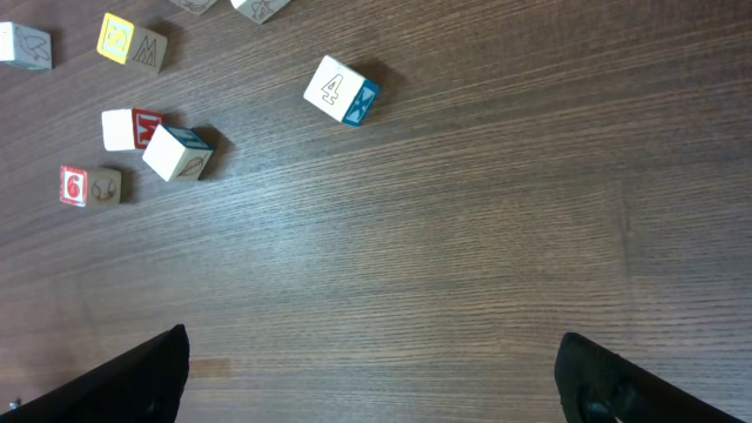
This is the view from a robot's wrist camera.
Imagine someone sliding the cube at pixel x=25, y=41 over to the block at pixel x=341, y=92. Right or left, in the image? right
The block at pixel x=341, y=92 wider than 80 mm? no
